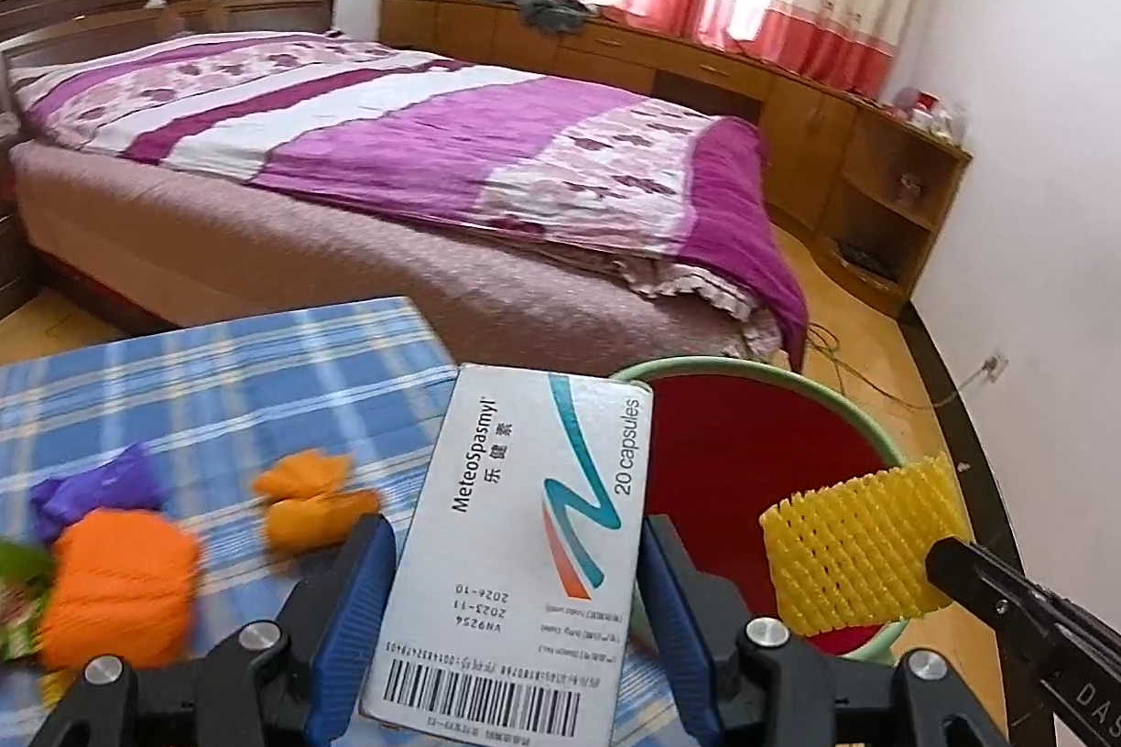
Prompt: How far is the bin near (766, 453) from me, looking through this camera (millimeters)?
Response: 417 mm.

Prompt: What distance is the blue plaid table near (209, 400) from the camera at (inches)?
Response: 12.8 in.

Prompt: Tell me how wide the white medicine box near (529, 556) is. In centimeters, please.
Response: 4.8 cm.

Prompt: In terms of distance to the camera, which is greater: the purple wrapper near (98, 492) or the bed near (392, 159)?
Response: The bed.

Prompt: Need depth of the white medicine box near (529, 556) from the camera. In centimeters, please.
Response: 11.0 cm.

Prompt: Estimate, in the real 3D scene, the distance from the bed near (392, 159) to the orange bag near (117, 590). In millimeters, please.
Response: 817 mm.

